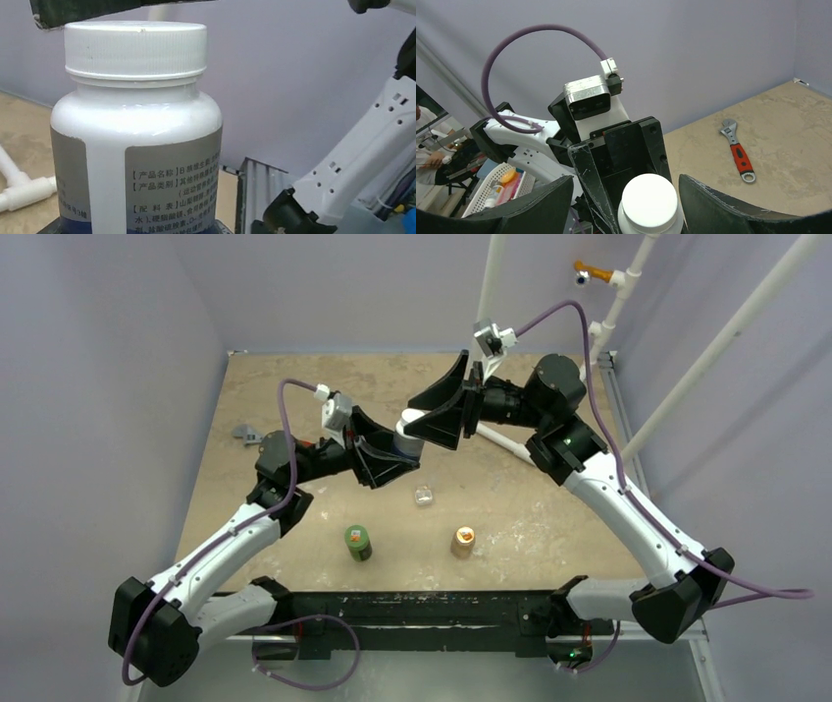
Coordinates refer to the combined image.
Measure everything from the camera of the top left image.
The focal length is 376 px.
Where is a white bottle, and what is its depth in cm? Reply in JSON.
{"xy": [134, 162], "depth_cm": 9.3}
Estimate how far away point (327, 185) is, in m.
0.471
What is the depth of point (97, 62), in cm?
9.0
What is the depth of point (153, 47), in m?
0.087
